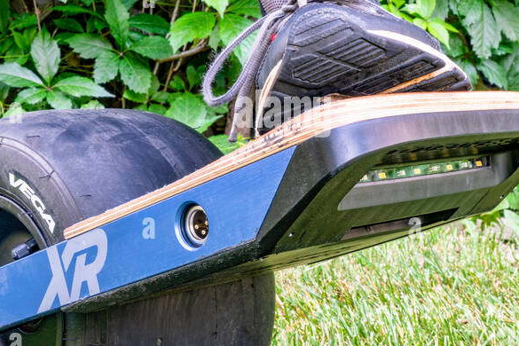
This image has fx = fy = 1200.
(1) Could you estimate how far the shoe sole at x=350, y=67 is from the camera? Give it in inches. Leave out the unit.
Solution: 35.1
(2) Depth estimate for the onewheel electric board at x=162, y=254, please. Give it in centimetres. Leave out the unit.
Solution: 90.5
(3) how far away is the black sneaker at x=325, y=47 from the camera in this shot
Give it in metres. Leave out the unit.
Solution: 0.878
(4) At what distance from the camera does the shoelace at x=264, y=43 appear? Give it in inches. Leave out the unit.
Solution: 36.7
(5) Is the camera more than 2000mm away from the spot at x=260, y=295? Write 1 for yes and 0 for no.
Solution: 0
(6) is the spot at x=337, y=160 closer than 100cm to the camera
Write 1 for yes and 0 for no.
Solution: 1
